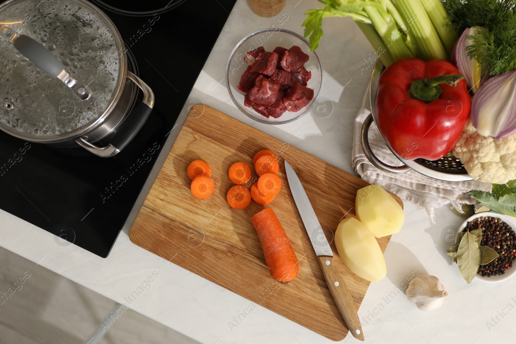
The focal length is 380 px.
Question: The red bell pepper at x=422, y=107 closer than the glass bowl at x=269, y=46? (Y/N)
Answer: Y

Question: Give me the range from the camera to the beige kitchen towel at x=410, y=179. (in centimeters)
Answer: 48.9 centimeters

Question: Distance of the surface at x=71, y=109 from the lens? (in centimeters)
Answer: 40.7 centimeters

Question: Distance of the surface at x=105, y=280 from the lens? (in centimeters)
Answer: 51.5 centimeters

